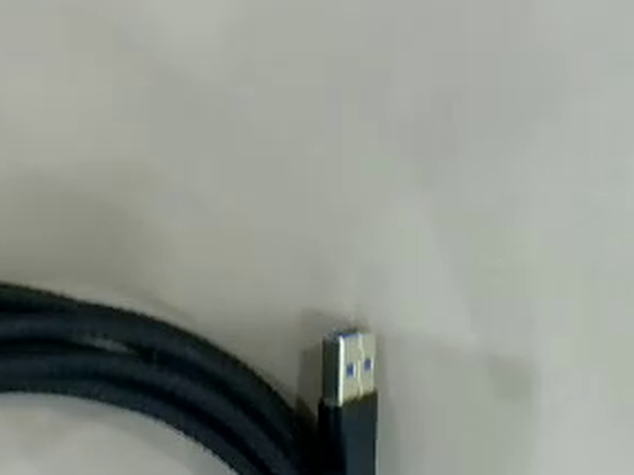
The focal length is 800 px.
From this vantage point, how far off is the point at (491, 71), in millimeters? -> 139 millimeters.
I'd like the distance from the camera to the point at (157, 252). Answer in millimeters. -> 147 millimeters.
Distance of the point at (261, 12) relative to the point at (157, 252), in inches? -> 1.9 inches.
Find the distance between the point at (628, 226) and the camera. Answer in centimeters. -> 14.6 centimeters.
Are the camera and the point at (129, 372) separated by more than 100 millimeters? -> Yes.
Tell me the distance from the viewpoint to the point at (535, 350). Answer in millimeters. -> 152 millimeters.
